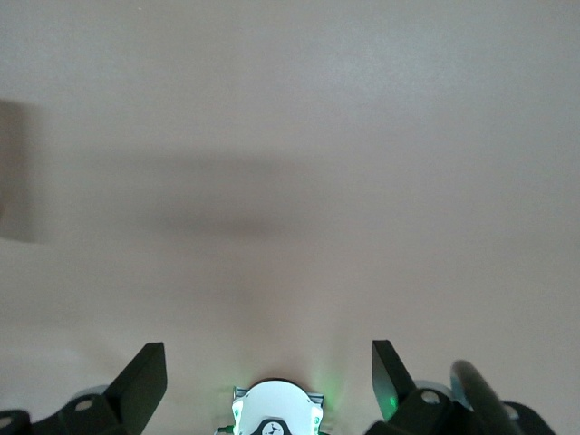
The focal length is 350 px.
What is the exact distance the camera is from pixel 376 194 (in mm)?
591

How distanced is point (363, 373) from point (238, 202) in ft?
1.392

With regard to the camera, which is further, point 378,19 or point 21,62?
point 21,62

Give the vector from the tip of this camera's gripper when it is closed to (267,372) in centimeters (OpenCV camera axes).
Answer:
(-3.9, 25.5, 55.0)

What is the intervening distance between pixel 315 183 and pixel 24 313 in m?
0.644

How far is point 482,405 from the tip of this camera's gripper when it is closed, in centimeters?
9.1

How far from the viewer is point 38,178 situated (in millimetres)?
616

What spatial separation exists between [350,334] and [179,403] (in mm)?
403

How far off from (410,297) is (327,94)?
0.389m

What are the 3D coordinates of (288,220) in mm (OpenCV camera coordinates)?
(-6, 3, 614)

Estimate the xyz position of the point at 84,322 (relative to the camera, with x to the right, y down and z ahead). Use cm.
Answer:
(-41.9, 20.9, 70.2)

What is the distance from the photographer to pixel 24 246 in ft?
2.158

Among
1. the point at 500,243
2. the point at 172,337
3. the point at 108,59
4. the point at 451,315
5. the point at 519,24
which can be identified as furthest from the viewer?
the point at 172,337

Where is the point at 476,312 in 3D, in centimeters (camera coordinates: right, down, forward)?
(34.2, 17.3, 64.7)

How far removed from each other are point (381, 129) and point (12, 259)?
724 mm

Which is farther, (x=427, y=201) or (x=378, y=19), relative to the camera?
(x=427, y=201)

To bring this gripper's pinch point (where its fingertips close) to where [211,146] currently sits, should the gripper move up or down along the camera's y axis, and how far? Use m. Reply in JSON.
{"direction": "up", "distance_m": 0.180}

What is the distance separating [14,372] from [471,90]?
104.6 centimetres

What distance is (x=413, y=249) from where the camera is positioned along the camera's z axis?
2.025 ft

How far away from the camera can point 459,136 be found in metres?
0.557

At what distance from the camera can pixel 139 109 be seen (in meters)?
0.571

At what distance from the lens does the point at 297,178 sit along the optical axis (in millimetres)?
591

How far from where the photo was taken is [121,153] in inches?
23.39

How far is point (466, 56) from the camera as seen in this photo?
1.714 ft

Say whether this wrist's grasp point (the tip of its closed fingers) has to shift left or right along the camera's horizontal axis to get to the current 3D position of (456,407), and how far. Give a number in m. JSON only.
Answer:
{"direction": "right", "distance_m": 0.061}

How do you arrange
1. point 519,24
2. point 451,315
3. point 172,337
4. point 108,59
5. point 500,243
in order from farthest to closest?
point 172,337, point 451,315, point 500,243, point 108,59, point 519,24

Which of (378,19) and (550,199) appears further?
(550,199)
